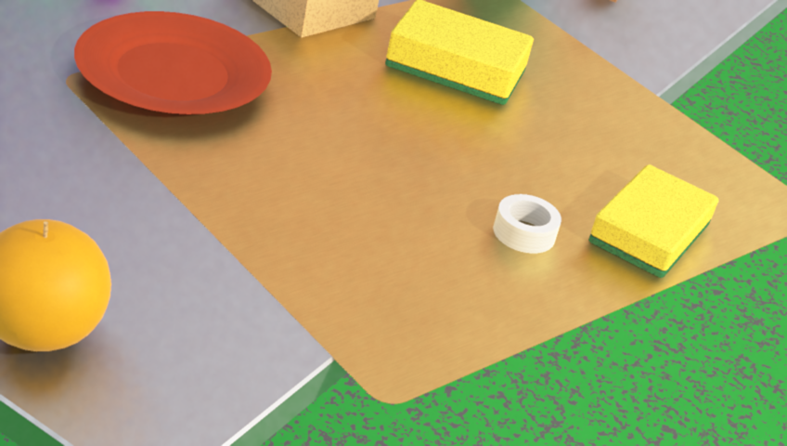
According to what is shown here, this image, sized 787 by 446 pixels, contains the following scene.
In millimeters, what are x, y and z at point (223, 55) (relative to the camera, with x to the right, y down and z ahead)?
(-141, -139, 1185)

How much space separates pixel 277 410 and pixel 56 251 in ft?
0.543

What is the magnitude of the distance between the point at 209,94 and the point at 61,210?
0.633 ft

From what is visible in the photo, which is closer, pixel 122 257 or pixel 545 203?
pixel 122 257

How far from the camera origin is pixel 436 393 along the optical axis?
232.4 centimetres

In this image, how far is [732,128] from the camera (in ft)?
10.530

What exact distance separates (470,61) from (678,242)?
0.847 ft

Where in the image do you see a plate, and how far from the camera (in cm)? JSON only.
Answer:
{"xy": [173, 62], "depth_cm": 116.6}

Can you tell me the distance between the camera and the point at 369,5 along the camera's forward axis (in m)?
1.283

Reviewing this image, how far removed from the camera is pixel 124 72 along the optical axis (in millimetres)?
1140

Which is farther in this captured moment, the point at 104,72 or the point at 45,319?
the point at 104,72

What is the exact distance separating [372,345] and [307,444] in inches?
50.14

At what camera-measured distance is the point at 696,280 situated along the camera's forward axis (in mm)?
2713

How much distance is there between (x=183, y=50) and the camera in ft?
3.885

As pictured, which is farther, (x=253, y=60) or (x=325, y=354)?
(x=253, y=60)

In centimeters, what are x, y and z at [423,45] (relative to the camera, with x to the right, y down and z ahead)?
(2.6, -15.0, 121.1)

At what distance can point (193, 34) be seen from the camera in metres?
1.197

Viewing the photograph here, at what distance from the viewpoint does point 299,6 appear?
1.234m
